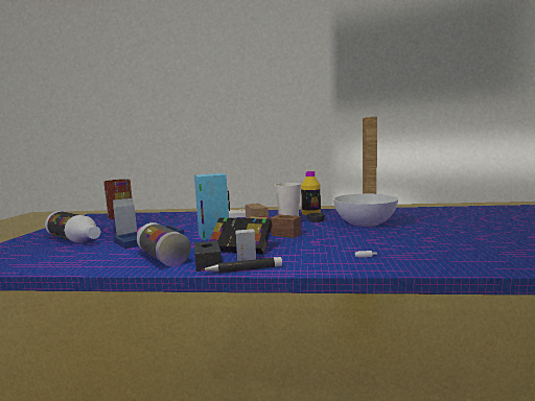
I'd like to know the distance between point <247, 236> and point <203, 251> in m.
0.088

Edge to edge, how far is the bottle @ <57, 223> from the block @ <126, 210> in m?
0.045

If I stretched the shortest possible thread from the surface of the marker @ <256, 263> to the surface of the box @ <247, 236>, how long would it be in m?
0.036

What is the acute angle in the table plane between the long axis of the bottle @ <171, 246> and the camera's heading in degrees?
37

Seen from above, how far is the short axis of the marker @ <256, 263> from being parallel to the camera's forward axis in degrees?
10

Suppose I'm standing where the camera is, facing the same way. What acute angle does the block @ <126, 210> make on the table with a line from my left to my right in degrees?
66

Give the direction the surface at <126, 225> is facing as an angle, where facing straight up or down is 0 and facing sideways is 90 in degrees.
90

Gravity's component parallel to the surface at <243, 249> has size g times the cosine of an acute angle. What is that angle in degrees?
0

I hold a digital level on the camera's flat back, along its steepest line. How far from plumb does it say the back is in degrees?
9

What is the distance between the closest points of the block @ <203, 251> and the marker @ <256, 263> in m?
0.010

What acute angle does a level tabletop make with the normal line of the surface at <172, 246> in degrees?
0

